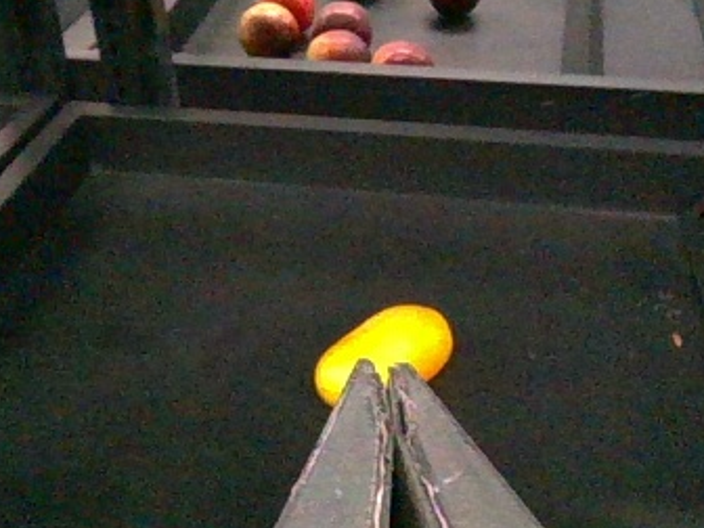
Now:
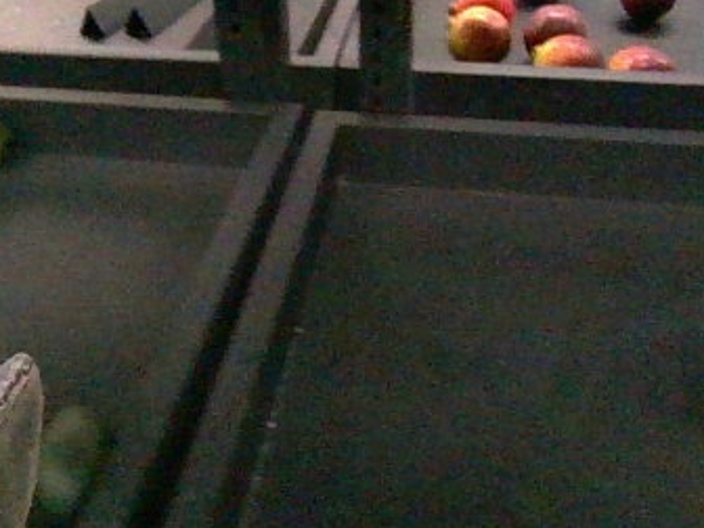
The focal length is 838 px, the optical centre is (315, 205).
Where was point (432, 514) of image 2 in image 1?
out of view
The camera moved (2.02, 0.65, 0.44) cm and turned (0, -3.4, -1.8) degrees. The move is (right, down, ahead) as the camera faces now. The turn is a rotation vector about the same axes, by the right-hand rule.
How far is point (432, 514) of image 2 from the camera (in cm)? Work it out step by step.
Same point in image 1: out of view, so can't triangulate
Depth ≈ 55.6 cm
